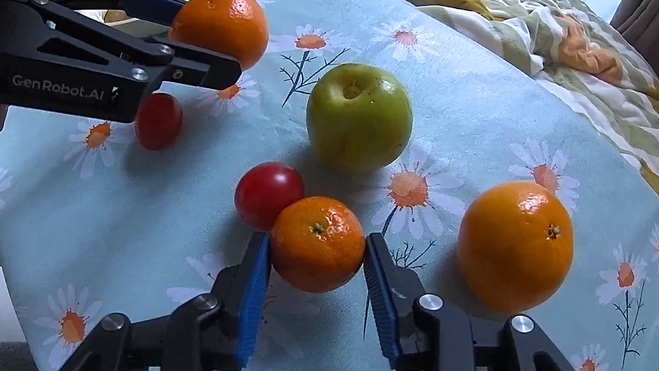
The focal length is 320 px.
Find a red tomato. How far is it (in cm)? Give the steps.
Pixel: (268, 194)
Edge pixels: (241, 217), (292, 167)
Span in the image = √((292 - 241)² + (217 - 167)²) = 71 px
Real span ≈ 3.2 cm
Distance = focal length · real span / span in the image = 320 · 3.2 / 71 = 14.4 cm
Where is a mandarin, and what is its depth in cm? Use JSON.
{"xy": [318, 244], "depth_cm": 10.6}
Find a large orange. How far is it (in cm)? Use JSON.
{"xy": [225, 24], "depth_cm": 14.1}
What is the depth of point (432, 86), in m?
0.200
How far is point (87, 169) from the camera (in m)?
0.170
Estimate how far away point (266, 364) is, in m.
0.117
